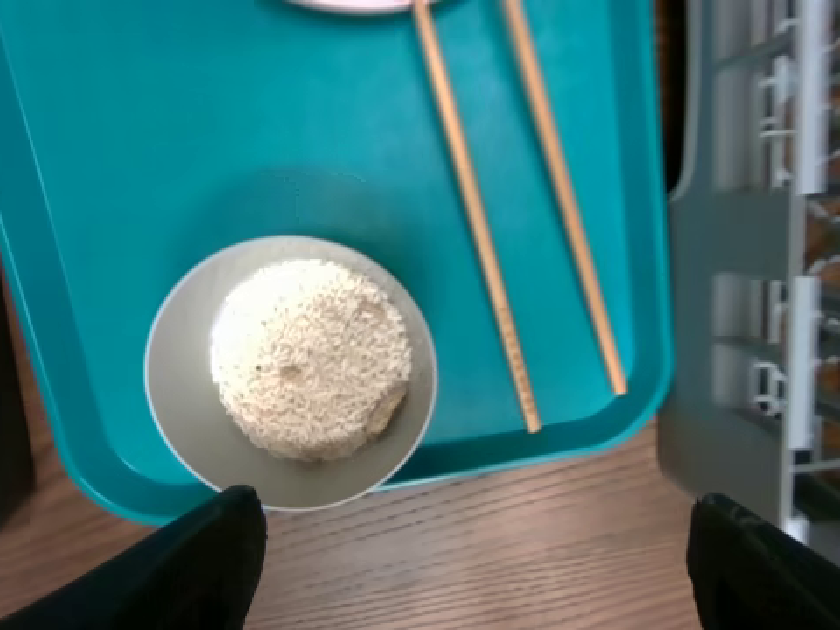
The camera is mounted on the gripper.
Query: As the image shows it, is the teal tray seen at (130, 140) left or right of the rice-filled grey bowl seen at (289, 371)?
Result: left
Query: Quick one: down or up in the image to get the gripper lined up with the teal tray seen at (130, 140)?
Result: up
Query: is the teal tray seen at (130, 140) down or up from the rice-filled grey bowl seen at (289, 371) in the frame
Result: up
